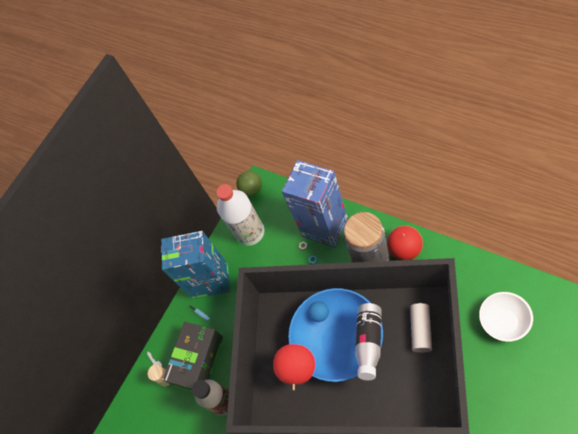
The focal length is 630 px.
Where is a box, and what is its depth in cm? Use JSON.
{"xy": [193, 356], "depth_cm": 121.2}
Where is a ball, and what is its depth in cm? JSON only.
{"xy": [318, 311], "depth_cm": 118.8}
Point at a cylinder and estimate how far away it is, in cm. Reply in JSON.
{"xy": [157, 375], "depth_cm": 121.1}
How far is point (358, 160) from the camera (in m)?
2.240
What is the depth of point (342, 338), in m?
1.215
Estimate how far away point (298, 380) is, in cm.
108.9
